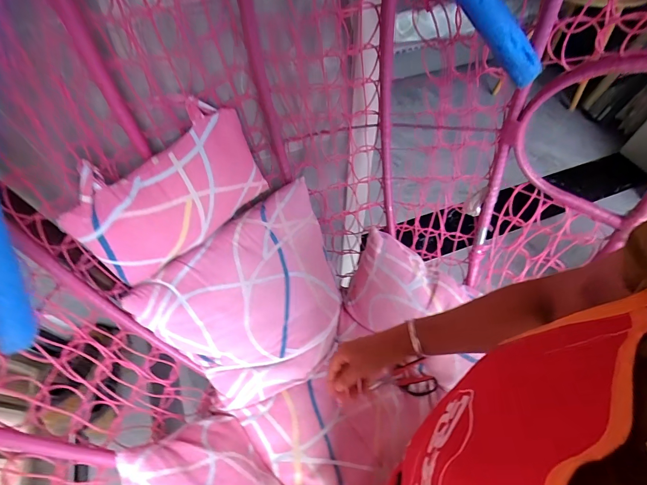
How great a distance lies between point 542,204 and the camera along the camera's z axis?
0.642 m

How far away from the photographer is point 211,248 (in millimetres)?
675

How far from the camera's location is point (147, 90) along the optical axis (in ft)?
1.658

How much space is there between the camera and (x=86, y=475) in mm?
515

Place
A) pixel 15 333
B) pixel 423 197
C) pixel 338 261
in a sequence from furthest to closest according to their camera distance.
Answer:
pixel 338 261 > pixel 423 197 > pixel 15 333

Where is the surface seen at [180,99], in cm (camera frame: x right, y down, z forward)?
(-22.1, -22.2, 51.9)

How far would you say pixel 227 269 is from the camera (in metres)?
0.678

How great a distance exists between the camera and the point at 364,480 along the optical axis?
0.645m

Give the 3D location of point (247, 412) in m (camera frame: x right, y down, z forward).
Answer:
(-0.156, 0.350, 0.691)

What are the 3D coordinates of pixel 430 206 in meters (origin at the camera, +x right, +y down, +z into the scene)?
(0.246, -0.083, 0.770)

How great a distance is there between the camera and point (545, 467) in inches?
6.74

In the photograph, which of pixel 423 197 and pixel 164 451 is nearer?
pixel 164 451

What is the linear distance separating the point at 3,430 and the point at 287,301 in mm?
470

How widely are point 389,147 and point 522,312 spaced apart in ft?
1.436

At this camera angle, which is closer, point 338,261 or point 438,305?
point 438,305

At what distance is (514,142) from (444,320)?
359 millimetres

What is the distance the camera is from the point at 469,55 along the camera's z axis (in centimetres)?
51.6

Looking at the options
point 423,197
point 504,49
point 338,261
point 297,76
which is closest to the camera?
point 504,49

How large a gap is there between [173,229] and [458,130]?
54.9cm

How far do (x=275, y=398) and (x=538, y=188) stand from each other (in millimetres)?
670

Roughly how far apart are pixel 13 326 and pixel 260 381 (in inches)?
17.76

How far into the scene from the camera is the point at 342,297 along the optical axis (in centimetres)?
85.1
